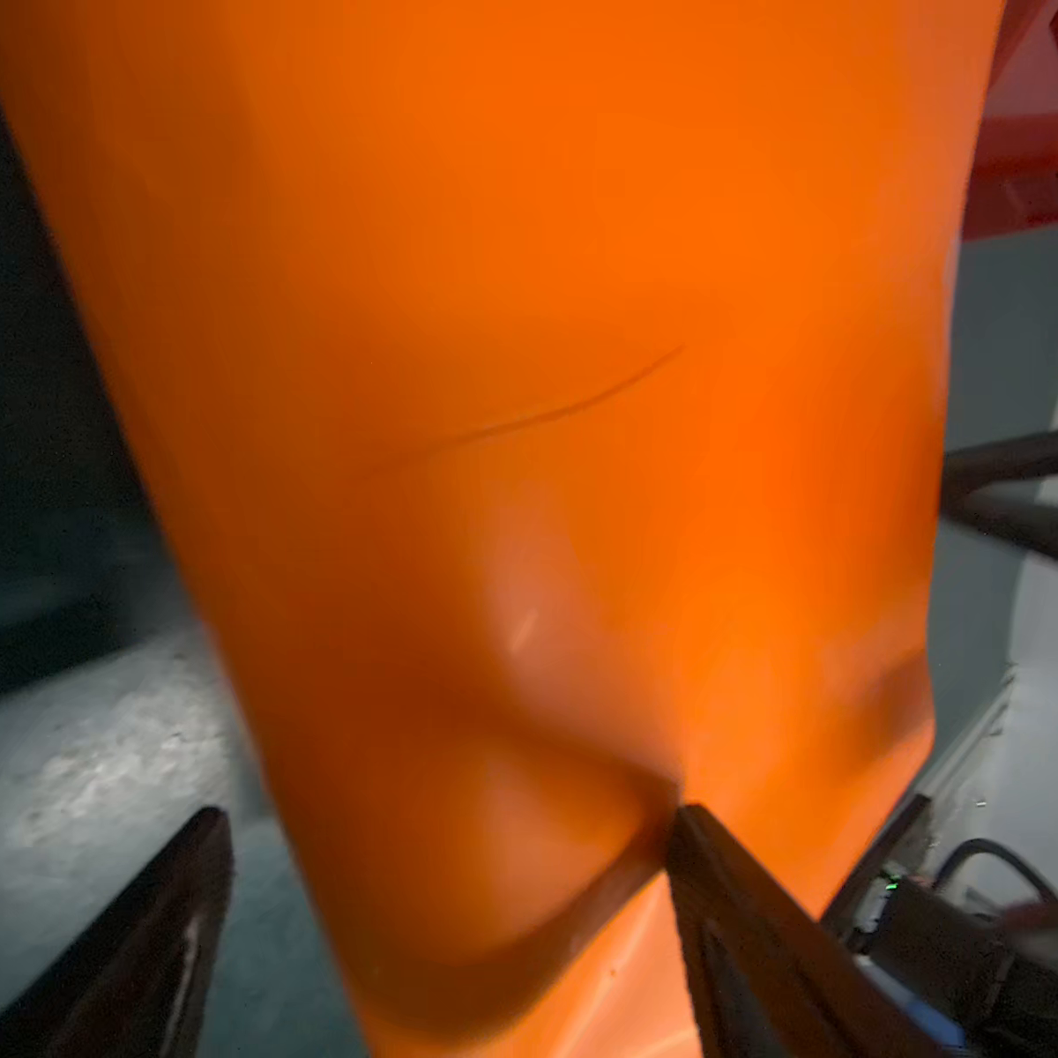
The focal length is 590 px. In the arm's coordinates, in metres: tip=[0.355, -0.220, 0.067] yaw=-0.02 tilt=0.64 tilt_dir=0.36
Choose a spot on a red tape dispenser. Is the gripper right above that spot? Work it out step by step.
Red tape dispenser: pixel (1039, 136)
Spot straight below the gripper: (449, 850)
Gap right in the picture ≈ 0.208 m
Gap up in the picture ≈ 0.131 m
Picture right, in the arm's axes = (cos(yaw), sin(yaw)) = (cos(-0.02), sin(-0.02)) = (1.000, -0.020)
Picture up, in the arm's axes = (-sin(yaw), cos(yaw)) = (0.020, 1.000)
Move = gap right × picture right + gap up × picture up = 0.208 × (1.000, -0.020) + 0.131 × (0.020, 1.000) = (0.211, 0.127) m
New position = tip + move = (0.355, -0.220) + (0.211, 0.127) = (0.566, -0.093) m
Distance to move = √(0.211² + 0.127²) = 0.246 m
Lined up (within 0.02 m)? 0.246 ≥ 0.02, so no
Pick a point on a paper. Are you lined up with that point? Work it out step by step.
Paper: pixel (526, 413)
Spot straight below the gripper: (449, 850)
Gap right in the picture ≈ -0.003 m
Gap up in the picture ≈ 0.066 m
Picture right, in the arm's axes = (cos(yaw), sin(yaw)) = (cos(-0.02), sin(-0.02)) = (1.000, -0.020)
Picture up, in the arm's axes = (-sin(yaw), cos(yaw)) = (0.020, 1.000)
Move = gap right × picture right + gap up × picture up = -0.003 × (1.000, -0.020) + 0.066 × (0.020, 1.000) = (-0.002, 0.066) m
New position = tip + move = (0.355, -0.220) + (-0.002, 0.066) = (0.353, -0.154) m
Distance to move = √((-0.002)² + 0.066²) = 0.066 m
Lined up (within 0.02 m)? 0.066 ≥ 0.02, so no
